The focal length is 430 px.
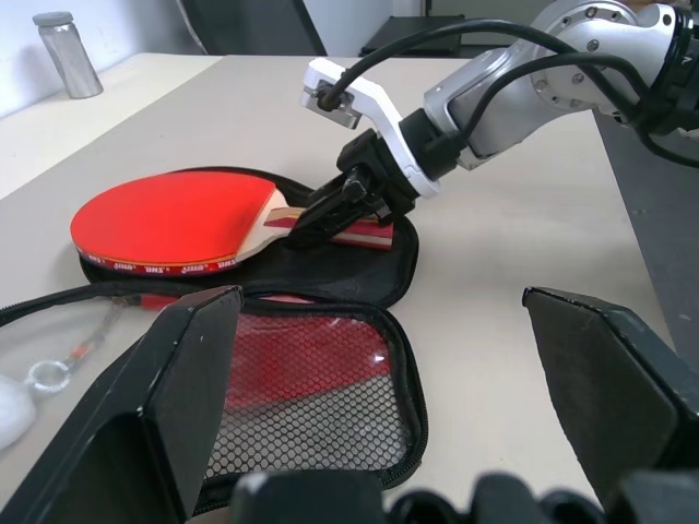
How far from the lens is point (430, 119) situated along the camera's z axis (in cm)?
27.7

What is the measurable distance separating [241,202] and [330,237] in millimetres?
96

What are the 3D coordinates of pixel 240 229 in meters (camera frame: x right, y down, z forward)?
(-0.085, -0.026, 0.343)

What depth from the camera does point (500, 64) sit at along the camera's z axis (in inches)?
9.88

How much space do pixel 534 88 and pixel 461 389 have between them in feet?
0.582

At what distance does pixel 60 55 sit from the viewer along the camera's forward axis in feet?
2.271

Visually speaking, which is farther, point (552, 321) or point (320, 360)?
point (320, 360)

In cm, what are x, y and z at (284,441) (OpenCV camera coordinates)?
(-3.3, 9.1, 22.1)

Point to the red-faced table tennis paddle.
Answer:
(176, 219)

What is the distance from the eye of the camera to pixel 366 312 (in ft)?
0.917

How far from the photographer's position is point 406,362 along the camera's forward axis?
250 millimetres

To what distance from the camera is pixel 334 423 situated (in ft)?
0.750

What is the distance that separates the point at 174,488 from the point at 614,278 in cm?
31.9

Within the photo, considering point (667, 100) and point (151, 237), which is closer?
point (667, 100)

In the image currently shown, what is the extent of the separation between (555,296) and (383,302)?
0.672 ft

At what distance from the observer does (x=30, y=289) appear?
13.62 inches

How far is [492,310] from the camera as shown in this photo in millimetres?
290
